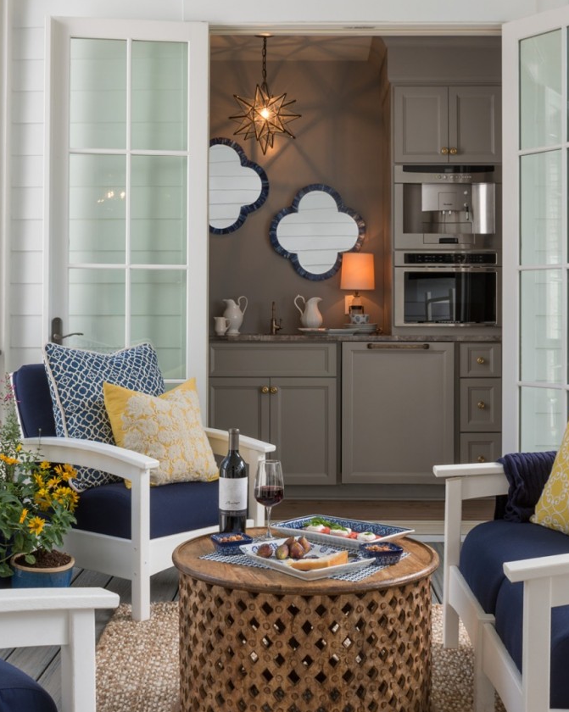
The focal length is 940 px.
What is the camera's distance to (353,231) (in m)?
6.60

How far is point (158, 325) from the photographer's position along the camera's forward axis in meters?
4.33

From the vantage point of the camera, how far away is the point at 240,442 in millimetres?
3602

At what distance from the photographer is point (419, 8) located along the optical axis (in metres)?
4.34

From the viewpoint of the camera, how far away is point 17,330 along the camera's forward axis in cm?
434

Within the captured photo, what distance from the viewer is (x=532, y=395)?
413 cm

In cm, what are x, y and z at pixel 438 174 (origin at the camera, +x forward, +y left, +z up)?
(623, -101, 119)

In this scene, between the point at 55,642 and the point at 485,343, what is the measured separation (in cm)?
458

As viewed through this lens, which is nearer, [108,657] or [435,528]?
[108,657]

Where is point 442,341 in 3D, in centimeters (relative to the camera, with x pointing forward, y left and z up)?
(580, -96, 9)

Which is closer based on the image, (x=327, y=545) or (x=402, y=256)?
(x=327, y=545)

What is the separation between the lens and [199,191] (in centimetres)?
431

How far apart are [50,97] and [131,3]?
60 cm

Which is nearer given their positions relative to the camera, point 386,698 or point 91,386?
point 386,698

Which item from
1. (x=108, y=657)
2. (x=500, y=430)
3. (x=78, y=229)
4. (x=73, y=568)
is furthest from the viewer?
(x=500, y=430)

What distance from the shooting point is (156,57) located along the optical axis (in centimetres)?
430

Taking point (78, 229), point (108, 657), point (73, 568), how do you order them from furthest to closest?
point (78, 229)
point (73, 568)
point (108, 657)

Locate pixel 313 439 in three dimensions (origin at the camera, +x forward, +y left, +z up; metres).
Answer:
(5.73, -0.18, -0.51)

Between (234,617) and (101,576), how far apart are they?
6.15 ft

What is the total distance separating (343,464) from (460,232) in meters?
1.76

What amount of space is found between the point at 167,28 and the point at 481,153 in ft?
8.30

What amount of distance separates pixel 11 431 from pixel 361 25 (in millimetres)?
2434

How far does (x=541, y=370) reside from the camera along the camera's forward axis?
411cm
